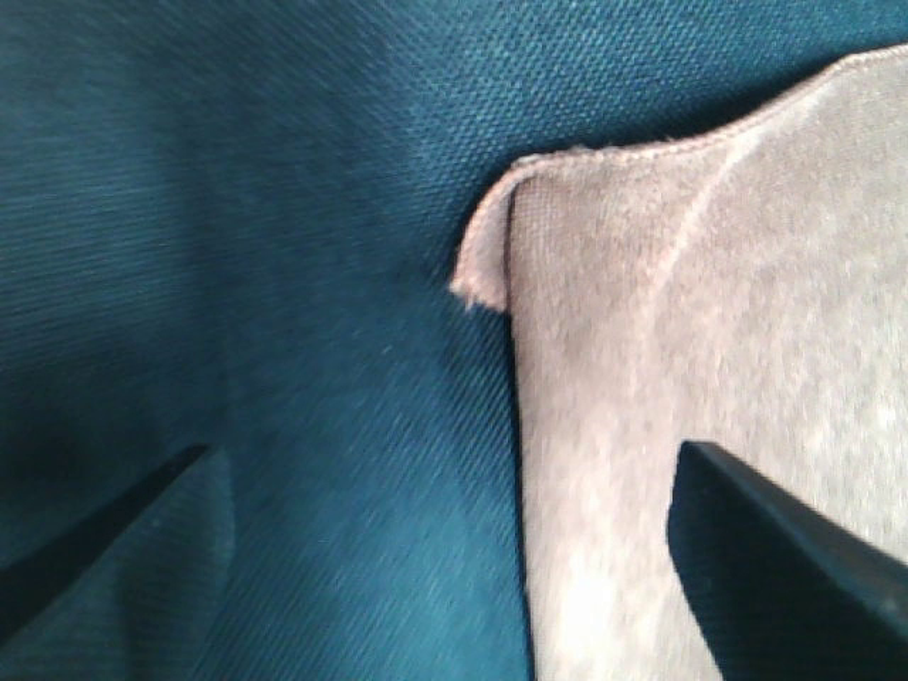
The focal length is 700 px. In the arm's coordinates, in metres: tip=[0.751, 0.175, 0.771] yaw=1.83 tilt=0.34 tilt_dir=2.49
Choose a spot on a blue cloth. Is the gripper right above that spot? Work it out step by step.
Blue cloth: at (241, 183)
Going straight down, the gripper lands at: (408, 434)
Error right in the picture ≈ -0.033 m
Error up in the picture ≈ 0.052 m
Picture right, in the arm's axes = (cos(yaw), sin(yaw)) = (cos(1.83), sin(1.83)) = (-0.256, 0.967)
Picture up, in the arm's axes = (-sin(yaw), cos(yaw)) = (-0.967, -0.256)
Move = error right × picture right + error up × picture up = -0.033 × (-0.256, 0.967) + 0.052 × (-0.967, -0.256) = (-0.042, -0.045) m
New position = tip + move = (0.751, 0.175) + (-0.042, -0.045) = (0.709, 0.130) m
Length of the move = √((-0.042)² + (-0.045)²) = 0.062 m
Lined up (within 0.02 m)? 0.062 ≥ 0.02, so no
